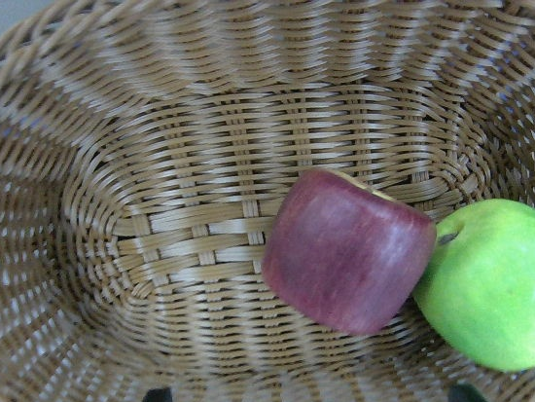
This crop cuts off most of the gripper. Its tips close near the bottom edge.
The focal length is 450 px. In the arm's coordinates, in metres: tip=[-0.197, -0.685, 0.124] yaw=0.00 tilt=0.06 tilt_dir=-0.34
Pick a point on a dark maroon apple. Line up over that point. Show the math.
Dark maroon apple: pixel (347, 251)
Spot straight below the gripper: (284, 306)
Error right in the image ≈ 0.022 m
Error up in the image ≈ 0.044 m
Image right, in the arm's axes = (cos(yaw), sin(yaw)) = (cos(0.00), sin(0.00)) = (1.000, 0.000)
Image up, in the arm's axes = (-sin(yaw), cos(yaw)) = (0.000, 1.000)
Move = error right * image right + error up * image up = 0.022 * (1.000, 0.000) + 0.044 * (0.000, 1.000) = (0.022, 0.044) m
New position = tip + move = (-0.197, -0.685) + (0.022, 0.044) = (-0.175, -0.641) m
Distance to move = sqrt(0.022^2 + 0.044^2) = 0.049 m
Lined up before the move (within 0.02 m)? 0.049 >= 0.02, so no
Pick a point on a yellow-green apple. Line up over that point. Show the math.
Yellow-green apple: pixel (506, 286)
Spot straight below the gripper: (284, 306)
Error right in the image ≈ 0.096 m
Error up in the image ≈ 0.025 m
Image right, in the arm's axes = (cos(yaw), sin(yaw)) = (cos(0.00), sin(0.00)) = (1.000, 0.000)
Image up, in the arm's axes = (-sin(yaw), cos(yaw)) = (0.000, 1.000)
Move = error right * image right + error up * image up = 0.096 * (1.000, 0.000) + 0.025 * (0.000, 1.000) = (0.096, 0.025) m
New position = tip + move = (-0.197, -0.685) + (0.096, 0.025) = (-0.101, -0.660) m
Distance to move = sqrt(0.096^2 + 0.025^2) = 0.099 m
Lined up before the move (within 0.02 m)? 0.099 >= 0.02, so no
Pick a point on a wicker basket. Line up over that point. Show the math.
Wicker basket: pixel (146, 147)
Spot straight below the gripper: (284, 306)
Error right in the image ≈ -0.075 m
Error up in the image ≈ 0.094 m
Image right, in the arm's axes = (cos(yaw), sin(yaw)) = (cos(0.00), sin(0.00)) = (1.000, 0.000)
Image up, in the arm's axes = (-sin(yaw), cos(yaw)) = (0.000, 1.000)
Move = error right * image right + error up * image up = -0.075 * (1.000, 0.000) + 0.094 * (0.000, 1.000) = (-0.075, 0.094) m
New position = tip + move = (-0.197, -0.685) + (-0.075, 0.094) = (-0.272, -0.591) m
Distance to move = sqrt((-0.075)^2 + 0.094^2) = 0.120 m
Lined up before the move (within 0.02 m)? 0.120 >= 0.02, so no
